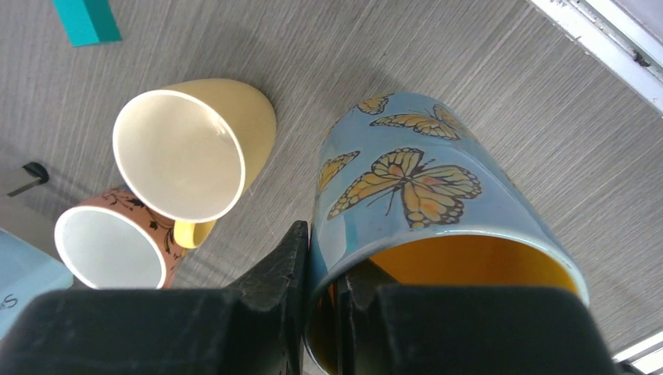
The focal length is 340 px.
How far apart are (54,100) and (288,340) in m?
0.353

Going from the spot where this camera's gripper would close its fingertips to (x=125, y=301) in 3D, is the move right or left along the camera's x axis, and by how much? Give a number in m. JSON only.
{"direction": "left", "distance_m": 0.017}

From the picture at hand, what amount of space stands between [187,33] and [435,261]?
9.79 inches

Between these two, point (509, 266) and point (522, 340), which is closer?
point (522, 340)

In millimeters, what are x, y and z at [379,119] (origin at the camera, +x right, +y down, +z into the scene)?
(22, -30, 140)

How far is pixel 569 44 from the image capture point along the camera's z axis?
0.748 feet

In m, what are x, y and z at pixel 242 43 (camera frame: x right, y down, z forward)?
(-0.065, -0.114, 0.259)

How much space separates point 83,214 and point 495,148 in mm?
306

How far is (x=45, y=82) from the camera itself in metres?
0.298

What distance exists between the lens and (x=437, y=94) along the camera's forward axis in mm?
254

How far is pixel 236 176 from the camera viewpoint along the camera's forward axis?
0.779ft

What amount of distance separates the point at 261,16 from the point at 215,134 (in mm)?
95

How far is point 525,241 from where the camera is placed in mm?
82

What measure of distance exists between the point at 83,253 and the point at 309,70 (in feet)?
0.715

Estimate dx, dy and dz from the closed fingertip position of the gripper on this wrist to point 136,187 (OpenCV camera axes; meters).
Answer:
(-0.113, -0.021, 0.055)

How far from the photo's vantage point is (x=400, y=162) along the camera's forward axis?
10.9 cm

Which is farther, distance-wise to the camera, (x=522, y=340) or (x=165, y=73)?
(x=165, y=73)

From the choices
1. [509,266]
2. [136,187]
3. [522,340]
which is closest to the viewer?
[522,340]

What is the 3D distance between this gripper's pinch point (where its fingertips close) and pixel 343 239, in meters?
0.057

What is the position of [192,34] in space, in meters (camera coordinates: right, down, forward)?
(-0.105, -0.122, 0.262)

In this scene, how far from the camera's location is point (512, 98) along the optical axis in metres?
0.248

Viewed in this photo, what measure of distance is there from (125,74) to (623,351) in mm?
532

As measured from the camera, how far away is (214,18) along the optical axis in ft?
0.834

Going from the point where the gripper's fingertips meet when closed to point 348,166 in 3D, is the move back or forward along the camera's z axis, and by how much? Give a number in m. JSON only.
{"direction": "back", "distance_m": 0.028}

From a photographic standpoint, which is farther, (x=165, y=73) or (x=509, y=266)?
(x=165, y=73)

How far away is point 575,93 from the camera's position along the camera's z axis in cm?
24.0

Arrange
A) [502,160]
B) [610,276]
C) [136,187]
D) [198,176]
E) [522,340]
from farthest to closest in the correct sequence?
[610,276], [502,160], [198,176], [136,187], [522,340]
